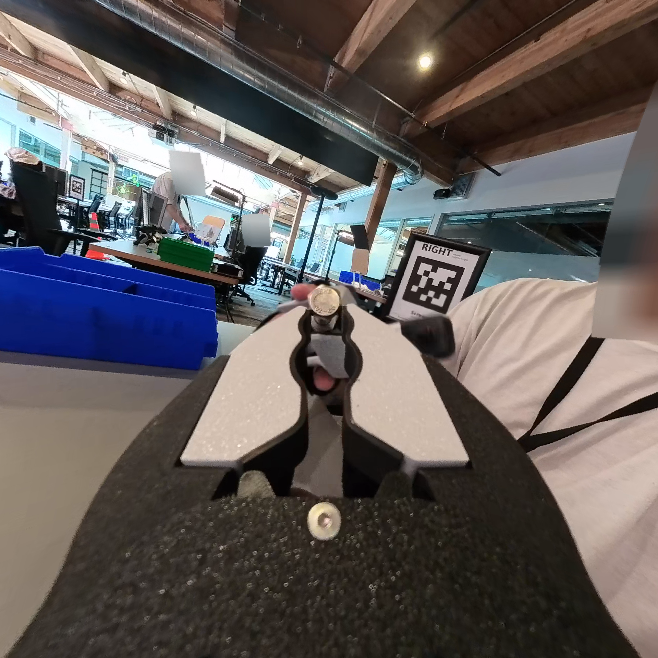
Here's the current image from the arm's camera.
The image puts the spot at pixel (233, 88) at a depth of 3.39 meters.
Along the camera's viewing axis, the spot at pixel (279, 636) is 0.04 meters out.
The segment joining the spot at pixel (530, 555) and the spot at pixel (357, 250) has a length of 2.77 meters.
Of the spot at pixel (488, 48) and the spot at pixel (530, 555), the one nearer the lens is the spot at pixel (530, 555).
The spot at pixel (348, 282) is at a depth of 3.21 meters.
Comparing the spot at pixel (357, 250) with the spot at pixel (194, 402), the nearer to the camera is the spot at pixel (194, 402).
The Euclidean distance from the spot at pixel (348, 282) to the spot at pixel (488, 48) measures 2.60 meters.
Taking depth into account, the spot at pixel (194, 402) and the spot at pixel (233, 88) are 4.59 meters apart.
